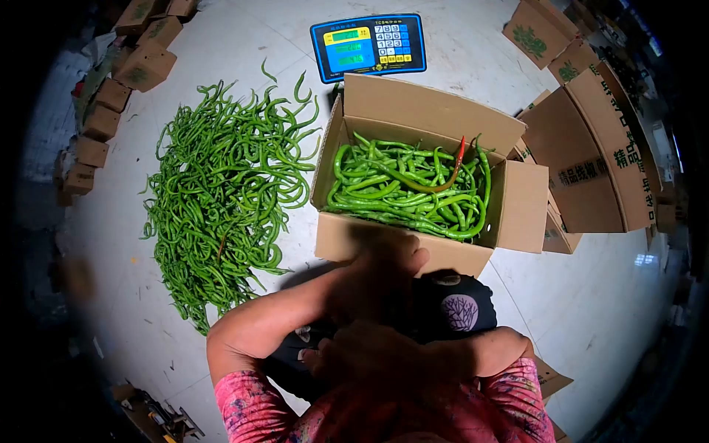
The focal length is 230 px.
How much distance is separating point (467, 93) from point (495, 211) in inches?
24.51

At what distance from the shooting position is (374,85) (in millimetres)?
331

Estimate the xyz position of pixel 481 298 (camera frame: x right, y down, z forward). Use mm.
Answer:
(173, 108, 282)

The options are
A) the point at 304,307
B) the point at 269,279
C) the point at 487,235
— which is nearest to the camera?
the point at 304,307

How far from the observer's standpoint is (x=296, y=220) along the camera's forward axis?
0.734 meters

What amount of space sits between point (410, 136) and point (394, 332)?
14.81 inches

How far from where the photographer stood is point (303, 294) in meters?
0.278

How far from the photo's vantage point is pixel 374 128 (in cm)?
44.1

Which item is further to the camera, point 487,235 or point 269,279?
point 269,279

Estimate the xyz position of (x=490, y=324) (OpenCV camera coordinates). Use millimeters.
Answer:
(189, 148, 270)

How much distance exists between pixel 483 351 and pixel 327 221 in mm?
320

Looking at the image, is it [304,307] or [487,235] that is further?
[487,235]

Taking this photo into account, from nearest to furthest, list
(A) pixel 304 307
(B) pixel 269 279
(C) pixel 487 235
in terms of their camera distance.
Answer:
(A) pixel 304 307, (C) pixel 487 235, (B) pixel 269 279

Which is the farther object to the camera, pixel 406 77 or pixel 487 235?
pixel 406 77

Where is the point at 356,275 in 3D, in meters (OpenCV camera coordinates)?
(-0.007, 0.066, 0.285)

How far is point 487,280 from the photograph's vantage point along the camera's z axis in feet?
2.508

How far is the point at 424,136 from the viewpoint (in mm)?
420

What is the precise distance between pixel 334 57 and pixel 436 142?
0.291 meters

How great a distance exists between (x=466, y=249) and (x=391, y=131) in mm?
279

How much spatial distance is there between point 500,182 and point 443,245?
0.196 m

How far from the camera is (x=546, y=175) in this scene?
0.335 m

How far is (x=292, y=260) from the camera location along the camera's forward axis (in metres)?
0.728

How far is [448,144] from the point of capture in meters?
0.427
